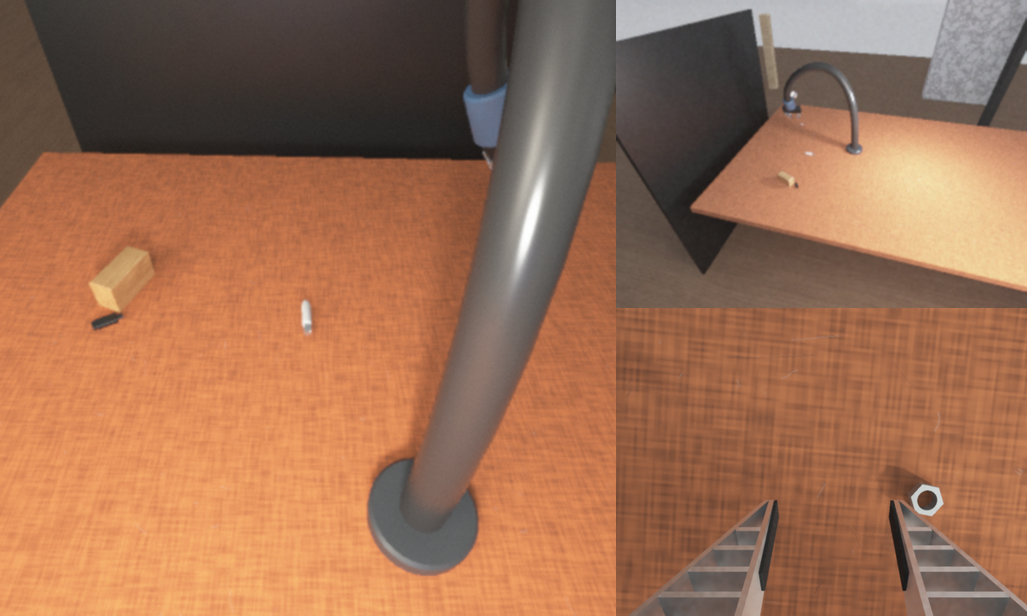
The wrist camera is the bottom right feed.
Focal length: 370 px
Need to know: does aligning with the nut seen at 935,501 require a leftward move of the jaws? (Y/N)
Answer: N
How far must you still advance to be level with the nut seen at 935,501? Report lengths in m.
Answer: 0.031 m
